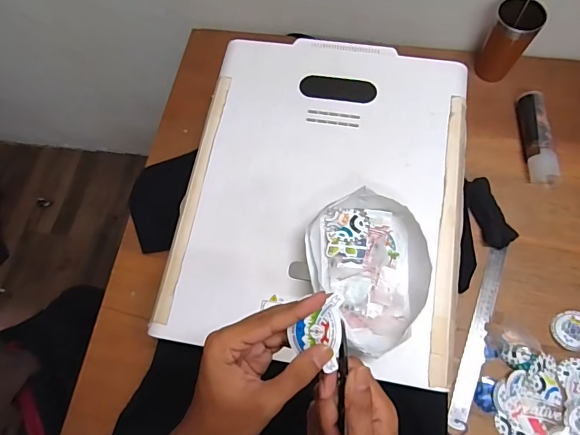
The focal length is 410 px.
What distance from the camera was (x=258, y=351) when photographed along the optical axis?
0.352 m

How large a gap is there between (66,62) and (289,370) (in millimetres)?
1743

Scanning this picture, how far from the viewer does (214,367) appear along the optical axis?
31.8 centimetres

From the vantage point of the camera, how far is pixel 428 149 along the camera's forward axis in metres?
0.617

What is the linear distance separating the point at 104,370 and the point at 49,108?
141.1 centimetres

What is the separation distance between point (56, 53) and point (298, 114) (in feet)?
4.610

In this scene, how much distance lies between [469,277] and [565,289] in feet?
0.508

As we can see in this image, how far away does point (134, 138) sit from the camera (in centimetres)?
177.2

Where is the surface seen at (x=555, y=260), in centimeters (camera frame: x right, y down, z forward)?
(45.7, 7.5, 71.2)

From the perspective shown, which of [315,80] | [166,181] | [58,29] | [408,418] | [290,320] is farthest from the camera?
[58,29]

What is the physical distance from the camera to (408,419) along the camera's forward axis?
0.609 m

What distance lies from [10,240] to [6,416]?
1.105 m

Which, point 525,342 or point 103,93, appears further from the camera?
point 103,93

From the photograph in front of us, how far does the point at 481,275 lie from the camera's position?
71.9 cm

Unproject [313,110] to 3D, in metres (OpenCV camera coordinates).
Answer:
(0.037, -0.170, 0.659)

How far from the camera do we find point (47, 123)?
175.5 centimetres

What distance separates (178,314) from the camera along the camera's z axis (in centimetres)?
56.6

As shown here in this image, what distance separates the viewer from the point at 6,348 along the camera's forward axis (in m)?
0.895

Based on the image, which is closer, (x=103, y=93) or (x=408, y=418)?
(x=408, y=418)

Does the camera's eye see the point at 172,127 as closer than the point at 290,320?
No

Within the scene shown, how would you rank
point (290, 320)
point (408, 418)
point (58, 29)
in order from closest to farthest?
point (290, 320) < point (408, 418) < point (58, 29)

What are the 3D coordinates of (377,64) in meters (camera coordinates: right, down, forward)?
(0.144, -0.251, 0.678)

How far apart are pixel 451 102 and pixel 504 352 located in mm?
409
